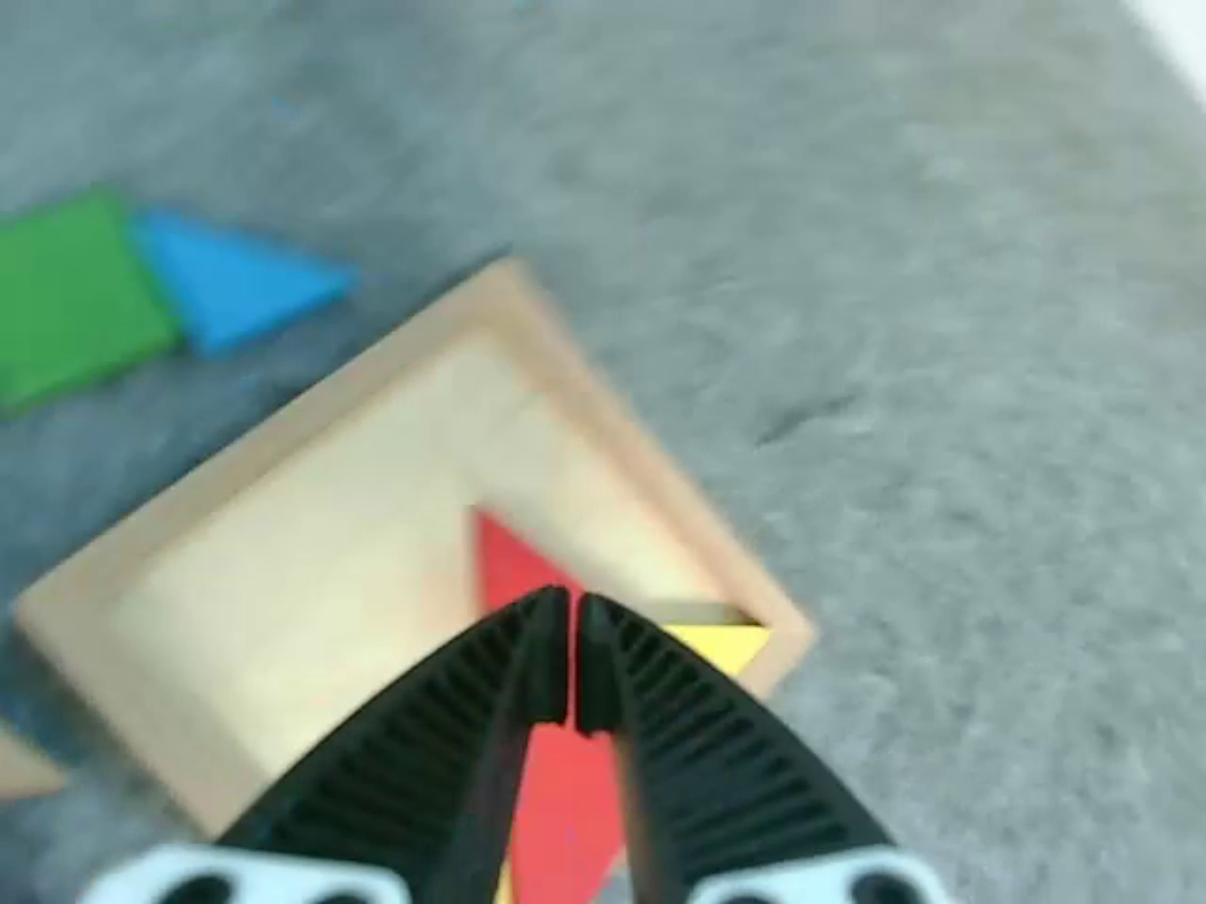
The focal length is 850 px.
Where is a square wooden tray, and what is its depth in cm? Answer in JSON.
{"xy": [277, 584], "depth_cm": 17.8}
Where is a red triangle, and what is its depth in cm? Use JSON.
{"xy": [568, 833], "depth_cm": 18.1}
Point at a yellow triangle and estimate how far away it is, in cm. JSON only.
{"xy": [730, 648], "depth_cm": 19.9}
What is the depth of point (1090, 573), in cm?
24.6
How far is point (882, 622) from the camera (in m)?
0.22
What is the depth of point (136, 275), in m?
0.18
